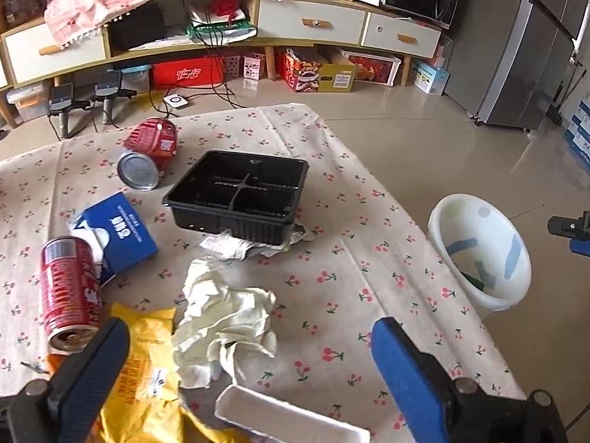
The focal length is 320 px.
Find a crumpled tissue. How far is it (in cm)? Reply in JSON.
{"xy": [224, 323], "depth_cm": 21.2}
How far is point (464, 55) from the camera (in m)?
1.170
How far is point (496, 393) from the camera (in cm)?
21.1
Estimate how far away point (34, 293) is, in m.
0.246
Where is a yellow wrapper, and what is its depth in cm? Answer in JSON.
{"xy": [145, 405], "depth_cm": 19.8}
